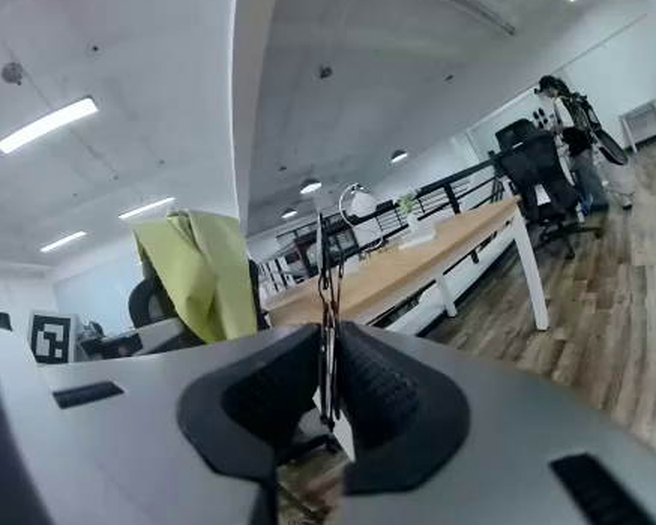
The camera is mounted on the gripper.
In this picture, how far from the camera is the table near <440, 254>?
70.4 centimetres.

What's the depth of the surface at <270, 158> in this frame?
446.7 centimetres.

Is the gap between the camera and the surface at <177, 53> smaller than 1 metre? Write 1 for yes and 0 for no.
0

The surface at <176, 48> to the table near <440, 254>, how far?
312.0 centimetres.

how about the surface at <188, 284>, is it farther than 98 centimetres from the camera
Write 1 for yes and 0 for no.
0

